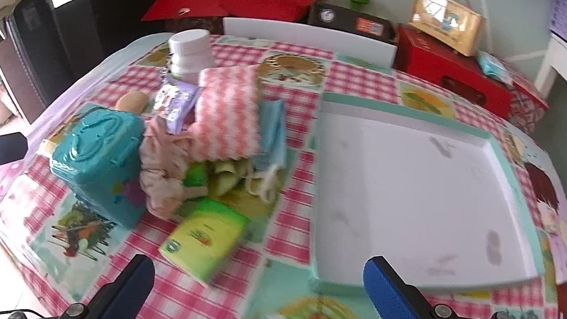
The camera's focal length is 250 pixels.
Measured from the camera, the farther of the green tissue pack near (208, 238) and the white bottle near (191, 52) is the white bottle.
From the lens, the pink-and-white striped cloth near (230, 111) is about 0.225 metres away.
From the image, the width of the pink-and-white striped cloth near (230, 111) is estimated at 0.059 metres.
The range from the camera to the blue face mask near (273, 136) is 0.248 metres.
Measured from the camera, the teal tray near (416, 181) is 0.239 metres away.
